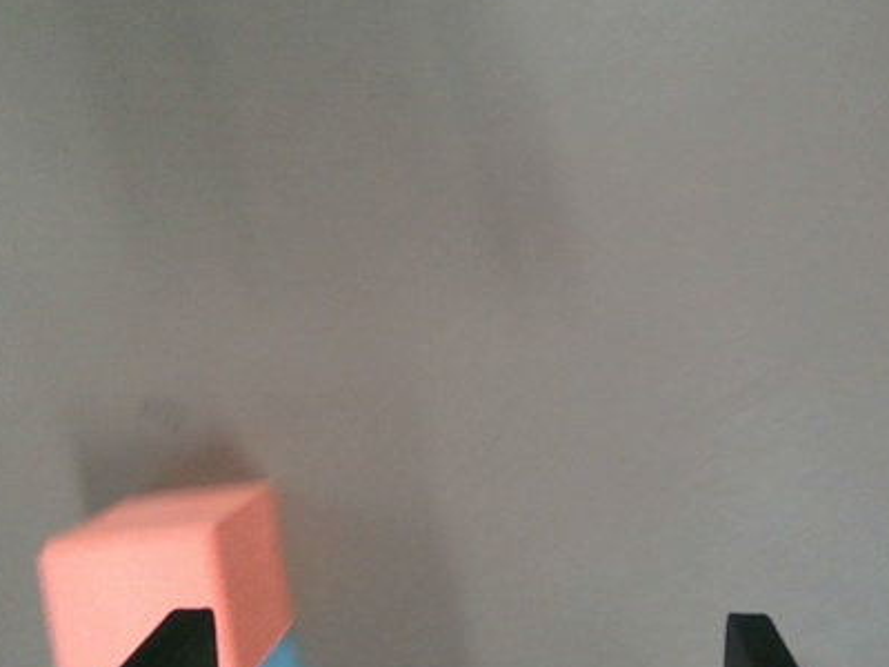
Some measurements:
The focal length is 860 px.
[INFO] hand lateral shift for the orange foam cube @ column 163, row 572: left 11.1 cm
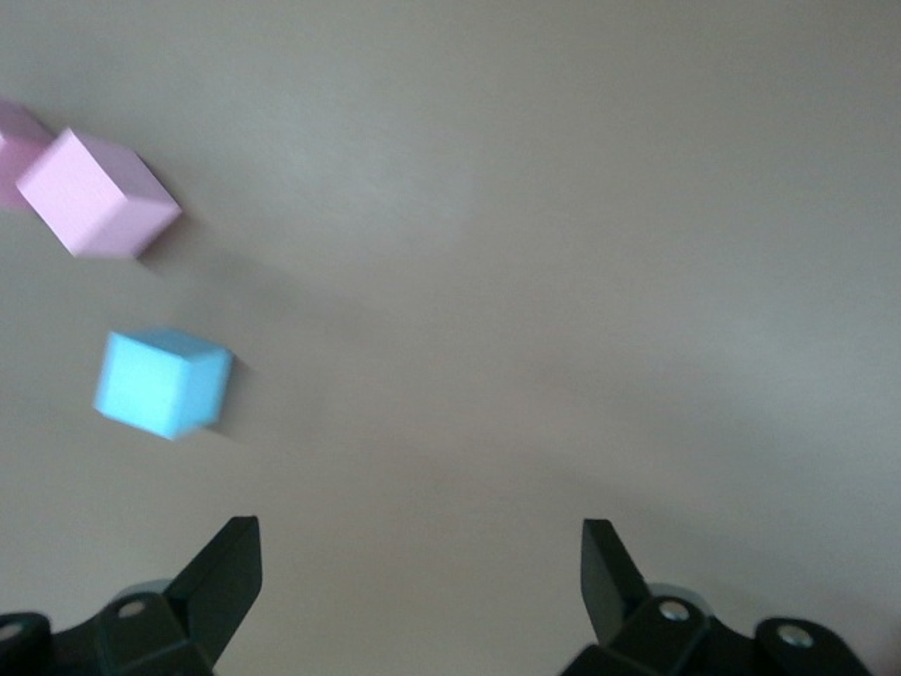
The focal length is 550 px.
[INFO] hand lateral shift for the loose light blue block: left 20.0 cm
